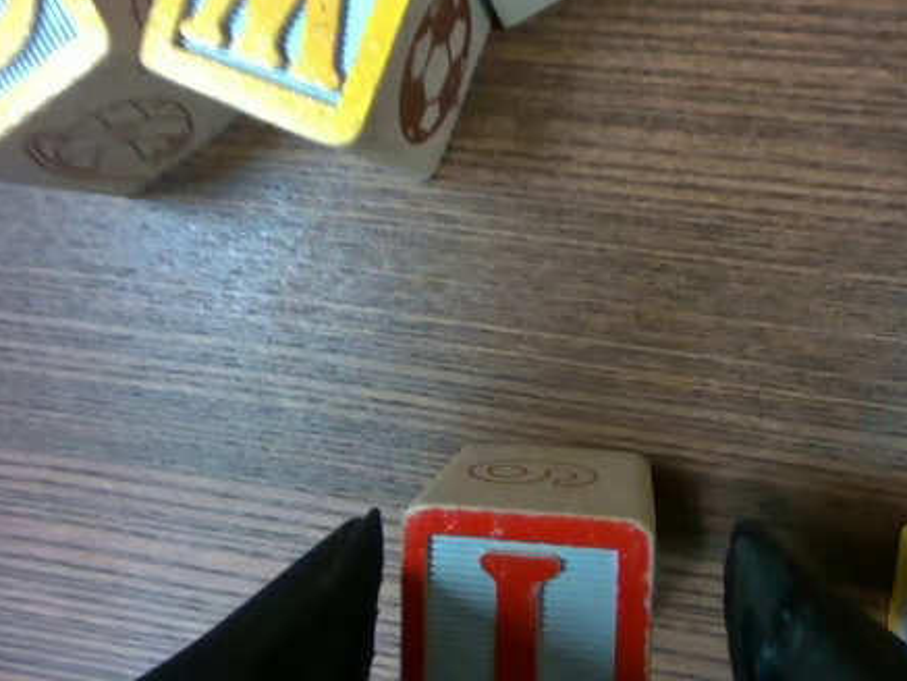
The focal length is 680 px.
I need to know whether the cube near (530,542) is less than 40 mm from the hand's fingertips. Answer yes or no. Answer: yes
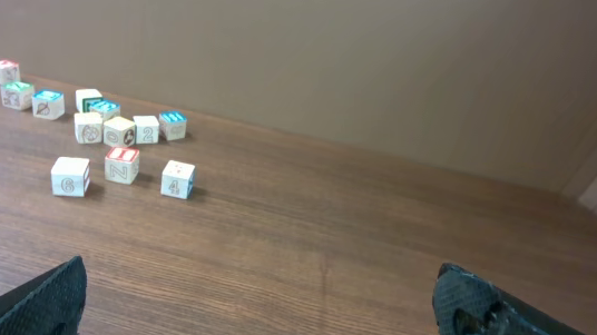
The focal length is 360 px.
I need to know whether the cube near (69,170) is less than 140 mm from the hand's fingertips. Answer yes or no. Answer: no
